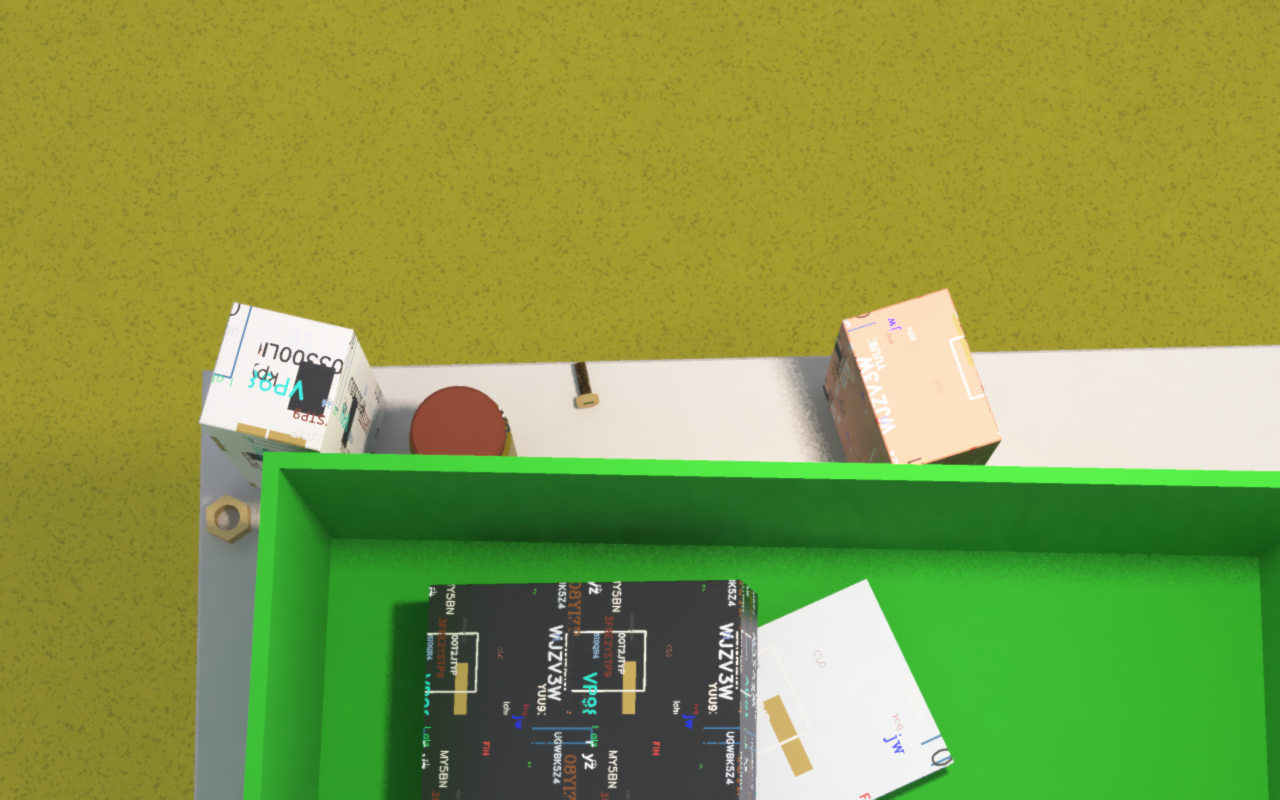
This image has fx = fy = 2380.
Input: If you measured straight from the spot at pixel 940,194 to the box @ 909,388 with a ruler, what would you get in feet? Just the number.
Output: 4.0
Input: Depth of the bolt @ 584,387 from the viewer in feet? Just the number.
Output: 5.0
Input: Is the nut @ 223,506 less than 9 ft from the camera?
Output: Yes.
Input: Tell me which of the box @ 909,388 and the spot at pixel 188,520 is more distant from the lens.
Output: spot at pixel 188,520
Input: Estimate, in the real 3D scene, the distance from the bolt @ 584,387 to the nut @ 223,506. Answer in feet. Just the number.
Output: 0.8
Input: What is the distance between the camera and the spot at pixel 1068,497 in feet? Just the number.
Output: 4.3
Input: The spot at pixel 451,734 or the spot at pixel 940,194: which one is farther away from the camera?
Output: spot at pixel 940,194
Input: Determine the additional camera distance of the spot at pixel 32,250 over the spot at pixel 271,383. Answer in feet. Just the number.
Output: 3.9
